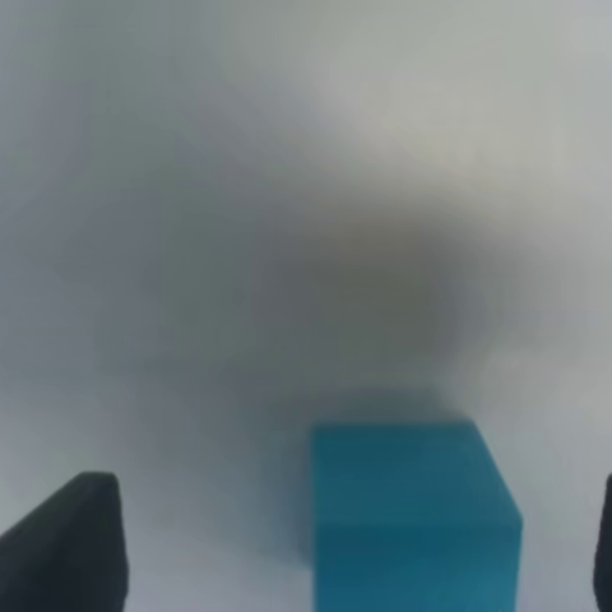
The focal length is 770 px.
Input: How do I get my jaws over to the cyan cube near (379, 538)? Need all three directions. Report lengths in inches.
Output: right by 0.1 inches, down by 0.6 inches, forward by 0.3 inches
